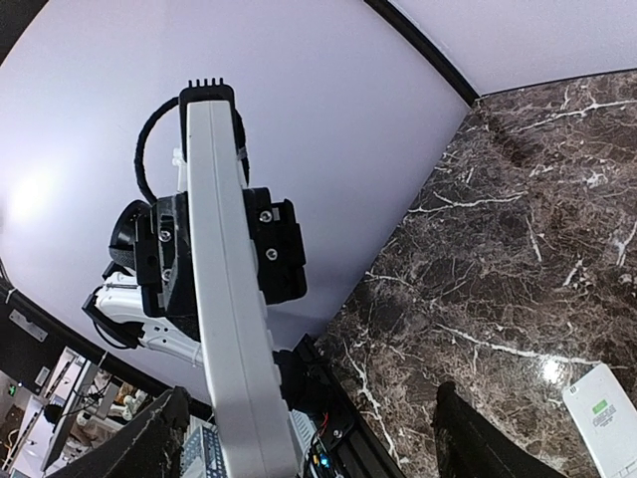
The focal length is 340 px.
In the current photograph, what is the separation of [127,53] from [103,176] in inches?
10.01

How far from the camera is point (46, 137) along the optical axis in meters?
0.52

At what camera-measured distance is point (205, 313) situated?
97mm

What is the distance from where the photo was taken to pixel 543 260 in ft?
1.19

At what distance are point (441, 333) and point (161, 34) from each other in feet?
2.42

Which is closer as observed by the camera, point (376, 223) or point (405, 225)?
point (405, 225)

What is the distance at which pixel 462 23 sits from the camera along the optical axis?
57.5cm

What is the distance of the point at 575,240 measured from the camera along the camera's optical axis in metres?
0.34

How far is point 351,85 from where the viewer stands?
0.69 meters

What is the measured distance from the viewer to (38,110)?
50.7 cm

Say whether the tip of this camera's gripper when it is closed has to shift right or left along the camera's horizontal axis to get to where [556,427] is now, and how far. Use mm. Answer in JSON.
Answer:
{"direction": "right", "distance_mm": 242}

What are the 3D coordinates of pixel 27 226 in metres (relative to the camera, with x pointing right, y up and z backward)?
(-0.581, 0.027, -0.537)

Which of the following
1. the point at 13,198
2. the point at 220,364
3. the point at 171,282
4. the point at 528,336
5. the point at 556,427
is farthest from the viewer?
the point at 13,198

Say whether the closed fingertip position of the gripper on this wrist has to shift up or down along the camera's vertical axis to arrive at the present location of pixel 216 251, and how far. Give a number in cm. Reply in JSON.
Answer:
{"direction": "up", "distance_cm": 4.8}

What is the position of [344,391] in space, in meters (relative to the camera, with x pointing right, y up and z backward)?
(0.061, -0.257, -0.537)

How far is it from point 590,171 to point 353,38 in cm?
55.9

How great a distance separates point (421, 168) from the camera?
2.502ft

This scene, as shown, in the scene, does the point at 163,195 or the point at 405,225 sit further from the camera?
the point at 405,225

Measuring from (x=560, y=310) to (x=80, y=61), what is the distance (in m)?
0.89

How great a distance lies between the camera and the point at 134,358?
64.5 cm

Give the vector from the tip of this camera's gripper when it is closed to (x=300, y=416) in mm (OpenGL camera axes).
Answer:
(-17, -278, -485)

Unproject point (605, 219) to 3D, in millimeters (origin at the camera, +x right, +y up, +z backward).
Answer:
(361, 24, -306)

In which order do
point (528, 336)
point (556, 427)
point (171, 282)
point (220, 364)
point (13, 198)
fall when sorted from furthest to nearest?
point (13, 198) → point (528, 336) → point (556, 427) → point (171, 282) → point (220, 364)

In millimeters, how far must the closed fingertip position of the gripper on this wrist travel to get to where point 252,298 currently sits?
39

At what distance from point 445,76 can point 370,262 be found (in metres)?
0.50

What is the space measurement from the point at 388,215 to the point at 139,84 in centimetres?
60.0

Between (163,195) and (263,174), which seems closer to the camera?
(163,195)
